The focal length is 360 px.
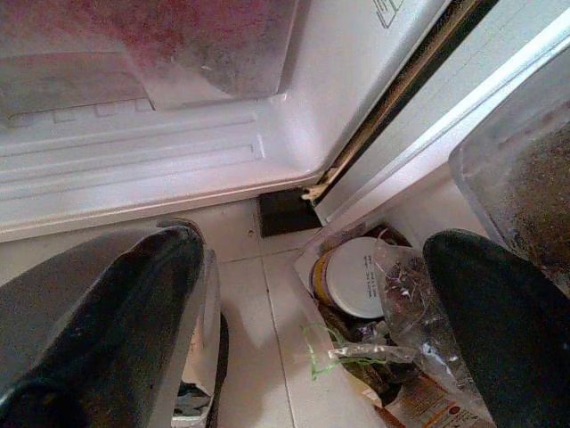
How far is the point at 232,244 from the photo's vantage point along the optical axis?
558 mm

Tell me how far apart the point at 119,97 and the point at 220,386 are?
0.406m

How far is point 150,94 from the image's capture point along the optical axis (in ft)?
1.456

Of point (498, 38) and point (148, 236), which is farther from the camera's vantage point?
point (498, 38)

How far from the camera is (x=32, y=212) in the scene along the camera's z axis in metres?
0.440

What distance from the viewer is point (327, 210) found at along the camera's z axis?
0.440 metres

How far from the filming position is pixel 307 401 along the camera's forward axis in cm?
52.3

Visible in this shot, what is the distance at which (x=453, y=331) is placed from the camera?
9.0cm

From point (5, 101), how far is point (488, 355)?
515 mm

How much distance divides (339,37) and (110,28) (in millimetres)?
216

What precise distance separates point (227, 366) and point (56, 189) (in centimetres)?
33.1

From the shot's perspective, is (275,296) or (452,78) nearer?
(452,78)

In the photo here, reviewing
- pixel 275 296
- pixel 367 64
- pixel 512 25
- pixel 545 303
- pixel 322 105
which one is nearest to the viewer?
pixel 545 303

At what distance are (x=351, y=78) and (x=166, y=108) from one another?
0.286 metres

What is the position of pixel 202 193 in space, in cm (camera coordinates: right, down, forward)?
(-11.0, -2.1, 48.0)

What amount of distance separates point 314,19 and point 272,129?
196 millimetres

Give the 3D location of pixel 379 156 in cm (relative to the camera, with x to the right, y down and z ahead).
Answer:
(7.4, -4.1, 27.8)

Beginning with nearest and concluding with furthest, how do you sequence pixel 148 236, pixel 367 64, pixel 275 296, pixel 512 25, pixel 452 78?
pixel 148 236, pixel 512 25, pixel 452 78, pixel 367 64, pixel 275 296

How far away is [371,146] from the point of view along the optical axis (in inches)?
11.06

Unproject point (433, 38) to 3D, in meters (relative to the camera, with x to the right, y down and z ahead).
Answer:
(0.078, -0.089, 0.186)

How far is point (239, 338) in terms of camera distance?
528 millimetres

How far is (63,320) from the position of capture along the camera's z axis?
0.200 ft

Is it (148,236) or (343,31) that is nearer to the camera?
(148,236)
